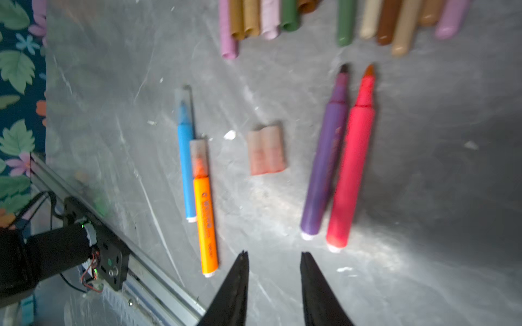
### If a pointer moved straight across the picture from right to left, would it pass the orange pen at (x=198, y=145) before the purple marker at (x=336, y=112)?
no

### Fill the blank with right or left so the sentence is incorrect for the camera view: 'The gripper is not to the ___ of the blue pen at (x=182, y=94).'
right

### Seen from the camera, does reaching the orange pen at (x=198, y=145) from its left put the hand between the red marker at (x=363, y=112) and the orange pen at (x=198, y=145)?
no

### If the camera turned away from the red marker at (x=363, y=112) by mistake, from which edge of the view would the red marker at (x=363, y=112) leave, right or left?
right

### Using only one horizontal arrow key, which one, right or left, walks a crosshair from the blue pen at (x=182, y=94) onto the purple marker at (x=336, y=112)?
right

